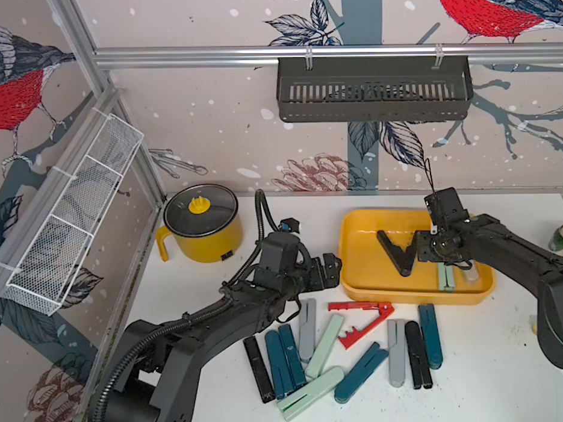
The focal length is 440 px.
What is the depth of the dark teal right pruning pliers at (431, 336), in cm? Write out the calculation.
Physical span ≈ 14.1 cm
Edge pixels: (425, 304), (437, 369)
Apparent span = √((437 - 425)² + (369 - 304)²) = 66 px
Depth = focal length · physical span / apparent span = 440 · 14.1 / 66 = 94.0 cm
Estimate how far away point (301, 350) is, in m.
0.908
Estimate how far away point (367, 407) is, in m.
0.859
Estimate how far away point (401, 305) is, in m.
0.995
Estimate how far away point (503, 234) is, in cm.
70.5
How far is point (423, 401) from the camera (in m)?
0.868
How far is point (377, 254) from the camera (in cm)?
109.8
